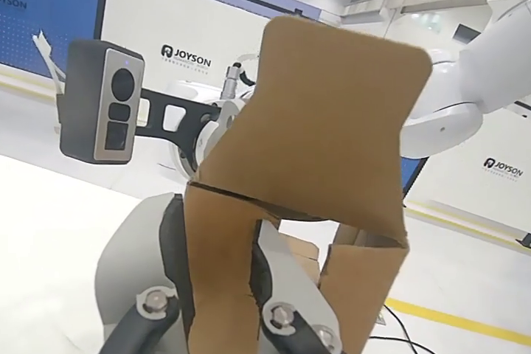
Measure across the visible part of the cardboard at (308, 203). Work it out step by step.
True size: about 7.2 cm
Edges: (187, 188), (402, 215)
Apparent size = sqrt((402 - 187)^2 + (215 - 188)^2) = 217 px
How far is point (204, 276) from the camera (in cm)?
14.0
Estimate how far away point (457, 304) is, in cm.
201.0
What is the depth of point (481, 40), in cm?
37.4
